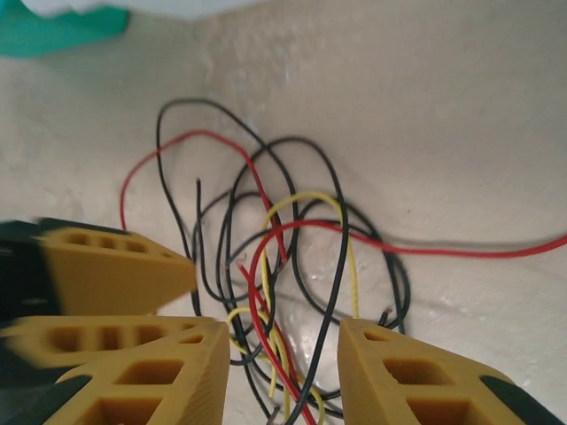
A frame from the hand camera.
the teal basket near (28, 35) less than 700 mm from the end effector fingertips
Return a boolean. true
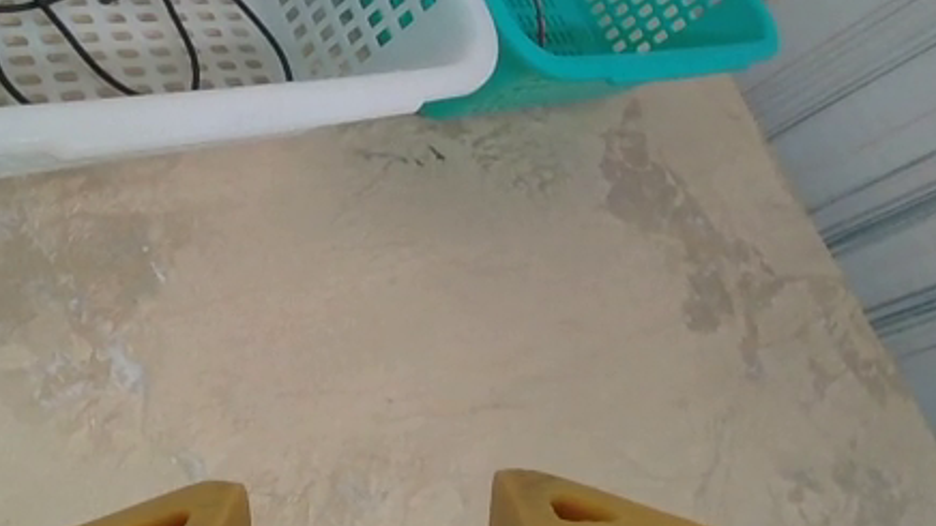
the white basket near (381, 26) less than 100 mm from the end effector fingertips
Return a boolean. false
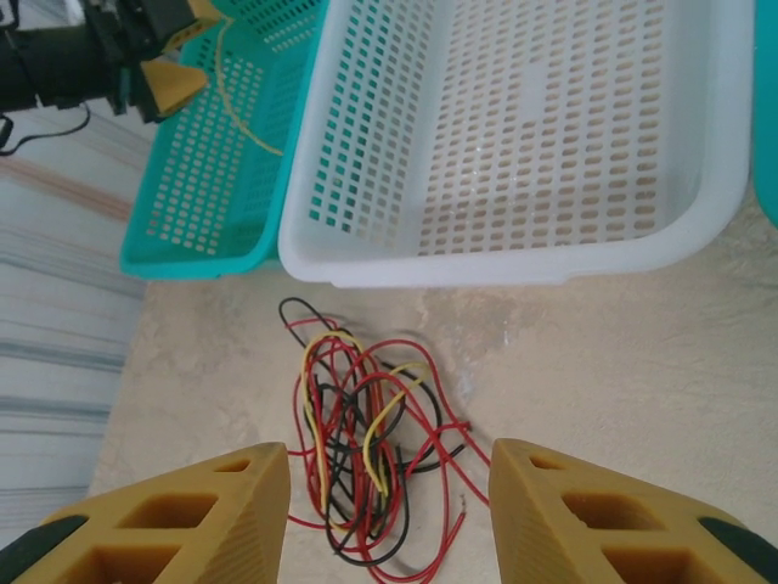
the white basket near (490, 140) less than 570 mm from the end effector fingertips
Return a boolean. true
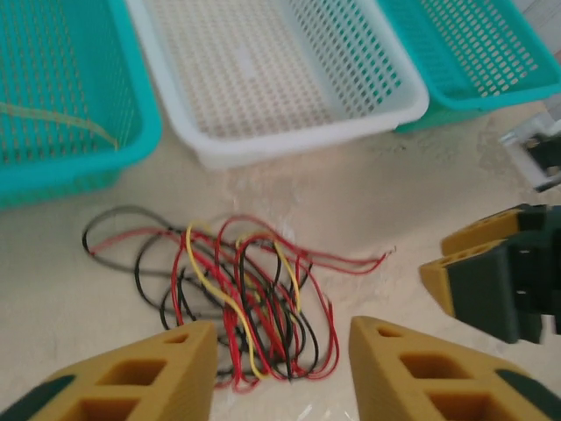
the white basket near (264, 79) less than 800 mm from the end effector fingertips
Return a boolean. true
